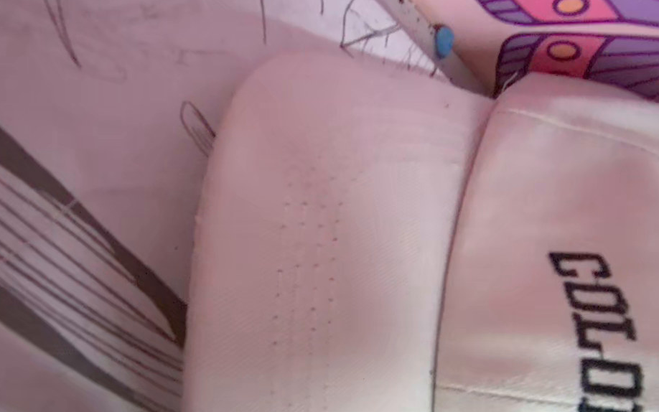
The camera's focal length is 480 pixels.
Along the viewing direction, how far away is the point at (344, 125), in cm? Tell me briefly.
The camera is separated from the point at (344, 125) by 12.4 cm.
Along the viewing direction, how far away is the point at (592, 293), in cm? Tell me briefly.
The camera is separated from the point at (592, 293) by 12.4 cm.
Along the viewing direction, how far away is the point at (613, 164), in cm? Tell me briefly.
The camera is separated from the point at (613, 164) by 14.6 cm.
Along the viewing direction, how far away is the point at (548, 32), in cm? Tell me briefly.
The camera is separated from the point at (548, 32) by 18.7 cm.
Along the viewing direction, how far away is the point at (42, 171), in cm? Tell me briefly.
The camera is separated from the point at (42, 171) by 9.5 cm.
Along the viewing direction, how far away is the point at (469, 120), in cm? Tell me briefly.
The camera is separated from the point at (469, 120) by 16.0 cm.
